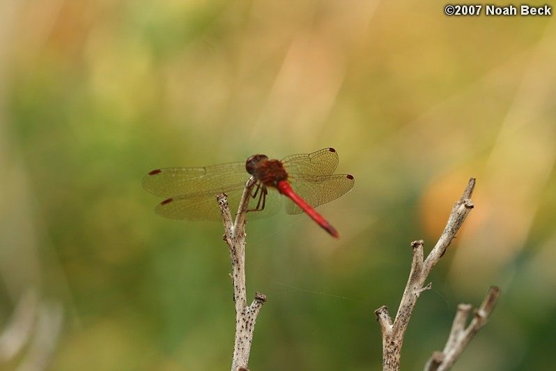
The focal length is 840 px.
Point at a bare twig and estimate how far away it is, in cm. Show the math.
Location: (239, 277)
Edges: (246, 369), (247, 181)
Size in the image = √((247 - 246)² + (369 - 181)²) = 188 px
Actual size ≈ 4.9 cm
Depth = focal length × actual size / size in the image = 840 × 4.9 / 188 = 21.9 cm
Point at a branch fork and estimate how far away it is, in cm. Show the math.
Location: (419, 286)
Edges: (398, 369), (471, 178)
Size in the image = √((471 - 398)² + (369 - 178)²) = 204 px
Actual size ≈ 5.1 cm
Depth = focal length × actual size / size in the image = 840 × 5.1 / 204 = 21.0 cm
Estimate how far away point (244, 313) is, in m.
0.22
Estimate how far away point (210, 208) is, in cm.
32.2
